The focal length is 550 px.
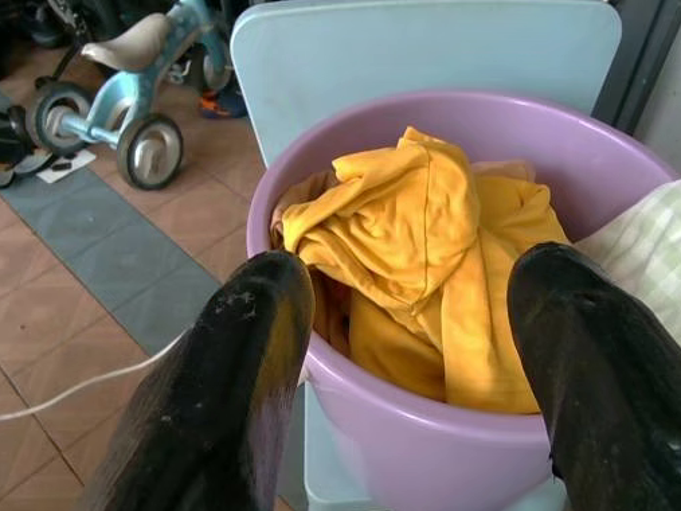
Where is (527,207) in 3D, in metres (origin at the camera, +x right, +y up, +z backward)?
(0.138, 0.035, -0.391)

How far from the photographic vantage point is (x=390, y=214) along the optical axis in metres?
0.339

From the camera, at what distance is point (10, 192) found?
49.18 inches

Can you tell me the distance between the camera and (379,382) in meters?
0.290

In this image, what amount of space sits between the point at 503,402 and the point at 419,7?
35.7 centimetres

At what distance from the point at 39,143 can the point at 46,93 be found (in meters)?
0.112

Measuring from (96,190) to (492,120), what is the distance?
1.023 m

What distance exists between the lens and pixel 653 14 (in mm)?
738

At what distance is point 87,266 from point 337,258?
36.48 inches

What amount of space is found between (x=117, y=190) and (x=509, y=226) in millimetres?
1072

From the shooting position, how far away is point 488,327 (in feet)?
1.019

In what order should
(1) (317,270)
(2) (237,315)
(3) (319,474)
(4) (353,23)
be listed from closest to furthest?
(2) (237,315)
(1) (317,270)
(4) (353,23)
(3) (319,474)

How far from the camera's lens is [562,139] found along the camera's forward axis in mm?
465

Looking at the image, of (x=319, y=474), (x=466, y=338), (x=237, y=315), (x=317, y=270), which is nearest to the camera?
(x=237, y=315)

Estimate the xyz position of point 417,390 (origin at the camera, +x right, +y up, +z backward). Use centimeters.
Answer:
(4.7, -8.2, -32.8)

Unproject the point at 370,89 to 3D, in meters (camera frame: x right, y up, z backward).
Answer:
(0.029, 0.159, -0.518)

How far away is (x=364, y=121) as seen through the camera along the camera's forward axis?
45.8 centimetres

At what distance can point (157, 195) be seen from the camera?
122.9 centimetres

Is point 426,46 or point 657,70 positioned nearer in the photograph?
point 426,46

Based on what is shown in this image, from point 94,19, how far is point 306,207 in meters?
1.323

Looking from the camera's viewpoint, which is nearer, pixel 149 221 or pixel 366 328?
pixel 366 328

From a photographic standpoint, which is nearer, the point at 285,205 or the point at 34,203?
the point at 285,205

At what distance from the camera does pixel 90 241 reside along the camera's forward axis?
1153mm
